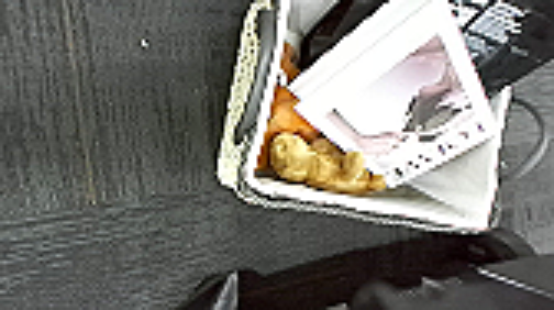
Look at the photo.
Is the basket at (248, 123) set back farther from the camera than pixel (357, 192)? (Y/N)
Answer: N
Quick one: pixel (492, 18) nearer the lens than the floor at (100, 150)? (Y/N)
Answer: Y
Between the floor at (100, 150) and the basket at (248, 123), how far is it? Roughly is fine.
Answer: Around 25 centimetres
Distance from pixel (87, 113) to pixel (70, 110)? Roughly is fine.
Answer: Around 2 centimetres
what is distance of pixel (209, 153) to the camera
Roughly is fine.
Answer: Around 47 centimetres
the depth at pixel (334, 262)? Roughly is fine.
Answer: Around 56 centimetres
